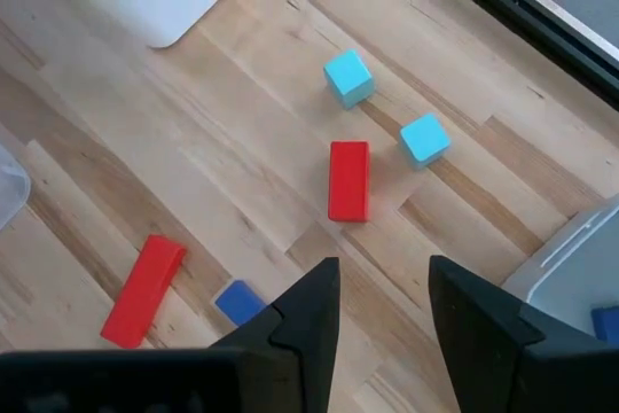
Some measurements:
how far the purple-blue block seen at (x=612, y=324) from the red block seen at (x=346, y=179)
22.6 cm.
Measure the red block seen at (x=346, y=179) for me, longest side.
6.4 cm.
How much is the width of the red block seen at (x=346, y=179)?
3.0 cm.
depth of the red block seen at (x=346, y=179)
28.6 cm.
